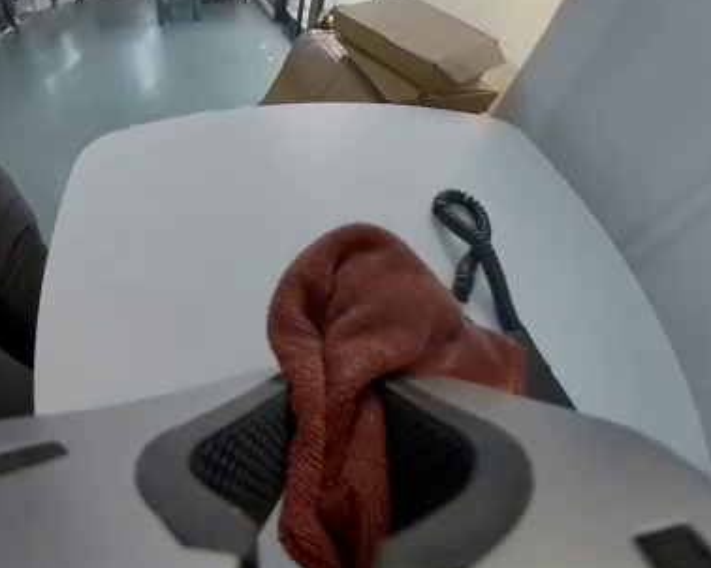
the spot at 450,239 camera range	248 millimeters
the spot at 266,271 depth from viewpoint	189 millimeters
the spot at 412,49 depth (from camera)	341 millimeters
